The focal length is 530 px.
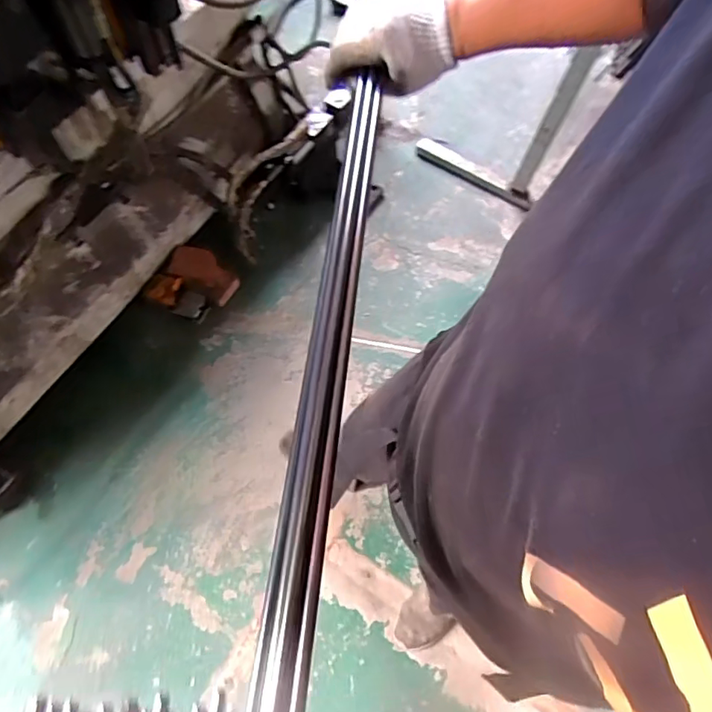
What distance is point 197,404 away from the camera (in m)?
1.534

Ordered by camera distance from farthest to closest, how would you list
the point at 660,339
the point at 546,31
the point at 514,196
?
the point at 514,196, the point at 546,31, the point at 660,339

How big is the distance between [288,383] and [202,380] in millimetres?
249

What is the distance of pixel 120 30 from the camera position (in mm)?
1043

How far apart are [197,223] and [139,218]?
199 millimetres

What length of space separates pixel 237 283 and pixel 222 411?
41.9 cm

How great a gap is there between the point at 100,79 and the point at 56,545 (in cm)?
115.5

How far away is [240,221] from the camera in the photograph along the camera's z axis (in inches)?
65.09

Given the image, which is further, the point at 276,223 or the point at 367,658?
the point at 276,223

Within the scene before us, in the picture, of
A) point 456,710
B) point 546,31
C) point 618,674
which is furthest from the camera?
point 456,710

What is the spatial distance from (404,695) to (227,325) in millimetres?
1113

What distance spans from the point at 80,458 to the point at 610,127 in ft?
5.181

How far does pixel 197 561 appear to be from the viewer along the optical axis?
4.455ft

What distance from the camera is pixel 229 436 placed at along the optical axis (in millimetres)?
1542

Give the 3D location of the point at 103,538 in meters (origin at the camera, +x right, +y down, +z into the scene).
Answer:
(-0.654, 0.471, 1.368)

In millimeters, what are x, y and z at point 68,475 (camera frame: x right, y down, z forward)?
(-793, 329, 1457)

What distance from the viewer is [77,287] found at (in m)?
1.467

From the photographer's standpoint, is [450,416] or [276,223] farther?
[276,223]

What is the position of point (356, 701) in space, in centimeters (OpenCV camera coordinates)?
(0.1, 80.2, 122.6)

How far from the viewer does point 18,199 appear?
134.9 cm

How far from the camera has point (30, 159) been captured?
1.033m

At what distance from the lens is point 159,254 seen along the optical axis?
164.8 cm
